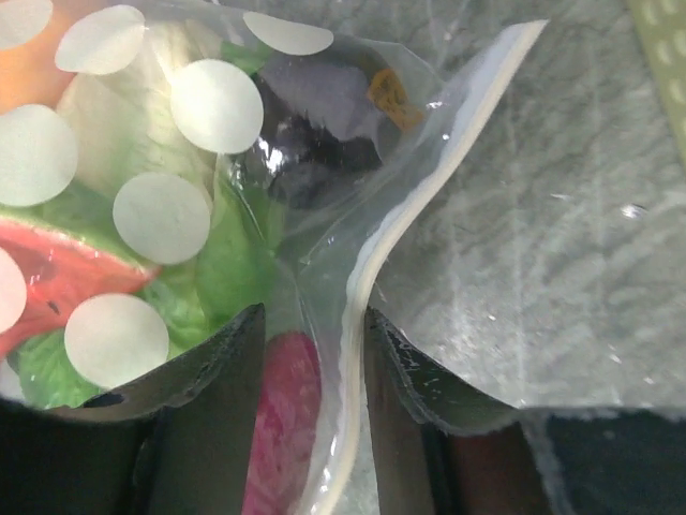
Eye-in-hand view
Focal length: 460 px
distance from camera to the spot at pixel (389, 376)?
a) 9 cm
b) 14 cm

a)

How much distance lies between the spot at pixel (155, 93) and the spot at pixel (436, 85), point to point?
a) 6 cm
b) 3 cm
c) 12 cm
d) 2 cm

c)

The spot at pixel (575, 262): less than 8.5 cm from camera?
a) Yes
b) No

b)

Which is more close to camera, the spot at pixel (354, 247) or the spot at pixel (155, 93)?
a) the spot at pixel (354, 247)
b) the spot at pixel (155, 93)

b)

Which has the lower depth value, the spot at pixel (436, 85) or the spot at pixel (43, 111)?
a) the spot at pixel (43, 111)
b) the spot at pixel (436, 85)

a)

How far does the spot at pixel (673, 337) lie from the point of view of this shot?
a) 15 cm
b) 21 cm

b)

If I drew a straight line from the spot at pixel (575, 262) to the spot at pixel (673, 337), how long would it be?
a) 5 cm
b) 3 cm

a)

